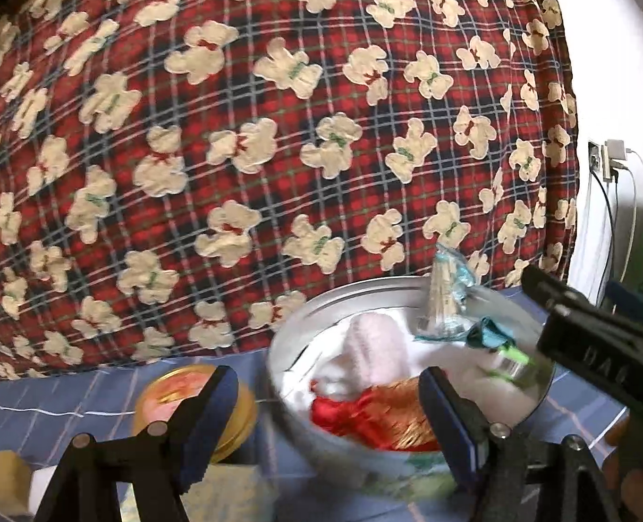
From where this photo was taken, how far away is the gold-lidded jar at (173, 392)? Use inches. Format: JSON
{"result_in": 8.3}
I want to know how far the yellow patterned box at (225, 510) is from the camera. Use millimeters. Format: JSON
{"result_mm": 107}
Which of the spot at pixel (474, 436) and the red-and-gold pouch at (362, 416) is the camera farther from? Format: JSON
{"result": "red-and-gold pouch at (362, 416)"}
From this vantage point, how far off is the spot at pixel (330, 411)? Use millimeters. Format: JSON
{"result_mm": 183}
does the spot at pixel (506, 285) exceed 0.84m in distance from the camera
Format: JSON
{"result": false}
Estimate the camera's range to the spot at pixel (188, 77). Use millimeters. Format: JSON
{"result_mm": 233}
